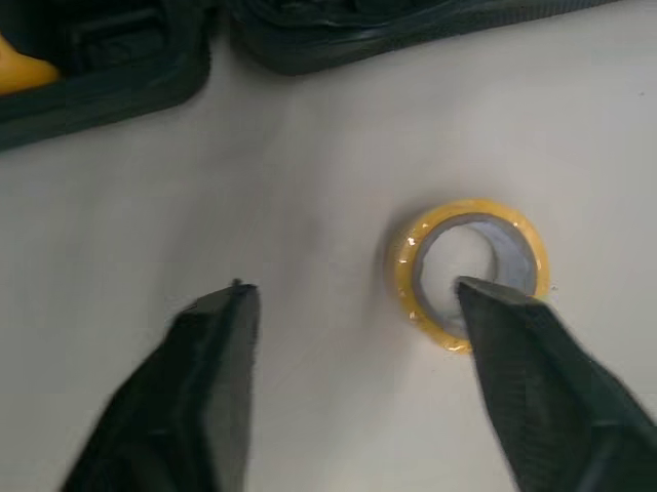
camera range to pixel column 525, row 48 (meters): 0.138
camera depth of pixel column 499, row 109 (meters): 0.137
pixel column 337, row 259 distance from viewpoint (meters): 0.134
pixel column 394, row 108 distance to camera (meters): 0.135
